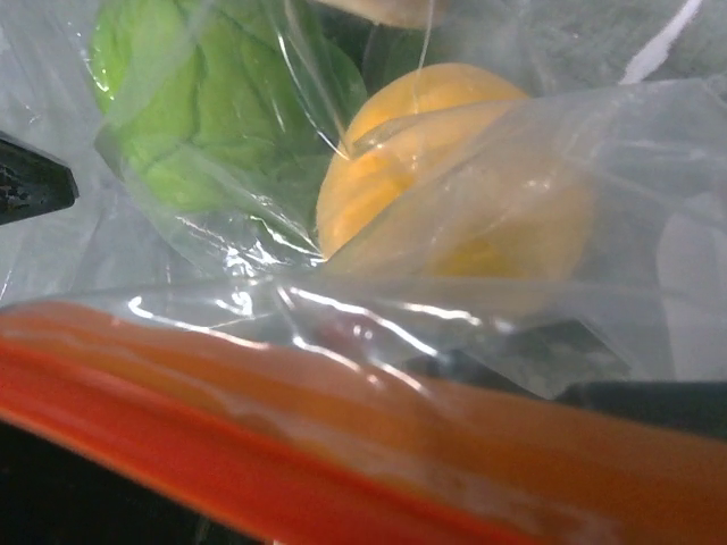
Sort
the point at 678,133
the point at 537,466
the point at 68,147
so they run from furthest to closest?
1. the point at 68,147
2. the point at 678,133
3. the point at 537,466

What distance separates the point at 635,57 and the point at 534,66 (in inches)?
0.99

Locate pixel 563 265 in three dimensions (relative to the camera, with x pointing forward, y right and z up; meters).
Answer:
(0.124, 0.053, 0.001)

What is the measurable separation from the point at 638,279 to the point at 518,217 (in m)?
0.04

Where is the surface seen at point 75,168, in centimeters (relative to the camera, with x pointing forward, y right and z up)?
(22.3, -15.0, 5.1)

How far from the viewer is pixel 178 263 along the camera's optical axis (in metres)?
0.20

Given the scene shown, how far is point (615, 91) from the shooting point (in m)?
0.12

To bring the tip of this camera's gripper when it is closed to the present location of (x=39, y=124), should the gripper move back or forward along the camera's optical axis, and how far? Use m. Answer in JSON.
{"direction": "forward", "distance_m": 0.081}

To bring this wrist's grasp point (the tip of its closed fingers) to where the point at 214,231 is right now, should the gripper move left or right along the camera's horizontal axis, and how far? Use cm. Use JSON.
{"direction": "left", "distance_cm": 5.9}

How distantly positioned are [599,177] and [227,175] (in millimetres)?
116

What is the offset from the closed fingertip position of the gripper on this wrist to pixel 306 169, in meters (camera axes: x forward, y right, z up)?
(0.007, -0.020, 0.052)

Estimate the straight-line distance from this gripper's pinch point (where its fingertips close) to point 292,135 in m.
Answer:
0.07

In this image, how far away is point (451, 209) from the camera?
12.9 cm

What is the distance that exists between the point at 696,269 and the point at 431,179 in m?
0.07

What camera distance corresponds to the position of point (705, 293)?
0.370ft

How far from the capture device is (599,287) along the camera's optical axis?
0.401ft

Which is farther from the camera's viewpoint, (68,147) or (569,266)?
(68,147)

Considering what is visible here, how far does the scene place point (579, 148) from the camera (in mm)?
119

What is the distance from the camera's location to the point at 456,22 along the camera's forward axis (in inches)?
5.23

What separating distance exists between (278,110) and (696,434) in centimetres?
14.4

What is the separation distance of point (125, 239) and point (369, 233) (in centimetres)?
14.2

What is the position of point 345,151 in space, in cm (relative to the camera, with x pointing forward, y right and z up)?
(13.8, -0.8, 3.6)

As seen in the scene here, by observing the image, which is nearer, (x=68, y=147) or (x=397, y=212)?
(x=397, y=212)

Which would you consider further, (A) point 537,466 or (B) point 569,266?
(B) point 569,266

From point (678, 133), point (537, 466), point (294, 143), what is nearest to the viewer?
point (537, 466)

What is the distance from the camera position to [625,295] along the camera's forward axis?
12.0 cm

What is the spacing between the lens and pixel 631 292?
119 millimetres
